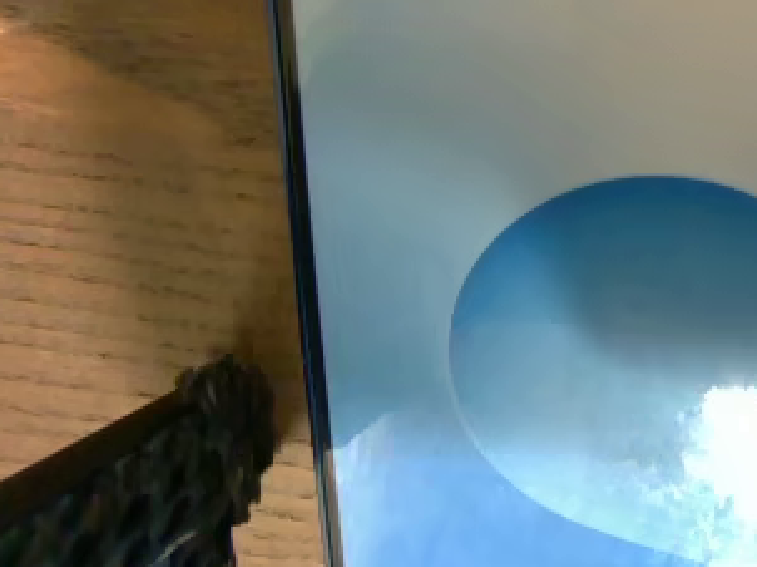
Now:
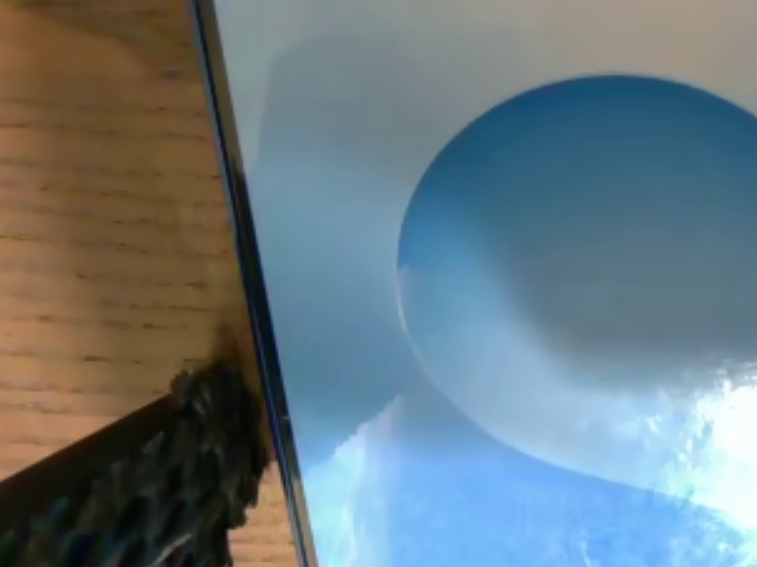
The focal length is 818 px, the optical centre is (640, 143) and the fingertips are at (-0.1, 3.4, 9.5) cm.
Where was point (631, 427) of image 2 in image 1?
[657, 495]
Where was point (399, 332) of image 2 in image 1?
[442, 373]
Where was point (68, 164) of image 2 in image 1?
[142, 215]
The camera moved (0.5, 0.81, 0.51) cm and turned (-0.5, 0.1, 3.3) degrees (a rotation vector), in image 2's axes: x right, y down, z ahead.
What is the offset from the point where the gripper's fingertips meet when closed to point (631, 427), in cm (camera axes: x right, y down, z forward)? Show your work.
Same point in image 1: (657, 495)
Lens distortion: small
Corrected for the turn = (657, 495) rotated by (0.5, -0.1, -3.3) degrees = (675, 485)
Shift in y = 485 − 427 = 58 px
Pixels from centre = 485 − 143 = 342 px
Depth = (focal length × move down − pixels from centre × move ahead) ÷ shift = (818 × 0.81 − 342 × 0.51) ÷ 58 = (662.58 − 174.42) ÷ 58 = 488.16 ÷ 58 = 8.4 cm
Right of the camera = (x − centre x) × depth ÷ focal length = (631 − 640) × 8.4 ÷ 818 = -0.1 cm
Down from the camera = (y − centre y) × depth ÷ focal length = (427 − 143) × 8.4 ÷ 818 = 2.9 cm
From the fingertips = (right, down, depth) − fingertips = (-0.1, 2.9, 8.4) − (-0.1, 3.4, 9.5) = (0.0, -0.5, -1.1) cm
Between the fingers? yes
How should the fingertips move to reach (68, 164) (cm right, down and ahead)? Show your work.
Same point in image 1: (142, 215)
Lens distortion: small
Corrected for the turn = (142, 215) rotated by (0.5, -0.1, -3.3) degrees = (145, 236)
Shift in x = 145 − 68 = 77 px
Pixels from centre = 145 − 640 = -495 px
Depth = (focal length × move right − pixels from centre × move ahead) ÷ shift = (818 × 0.5 − (-495) × 0.51) ÷ 77 = (409 − (-252.45)) ÷ 77 = 661.45 ÷ 77 = 8.6 cm
Right of the camera = (x − centre x) × depth ÷ focal length = (68 − 640) × 8.6 ÷ 818 = -6.0 cm
Down from the camera = (y − centre y) × depth ÷ focal length = (164 − 143) × 8.6 ÷ 818 = 0.2 cm
From the fingertips = (right, down, depth) − fingertips = (-6.0, 0.2, 8.6) − (-0.1, 3.4, 9.5) = (-5.9, -3.2, -0.9) cm
Between the fingers? no
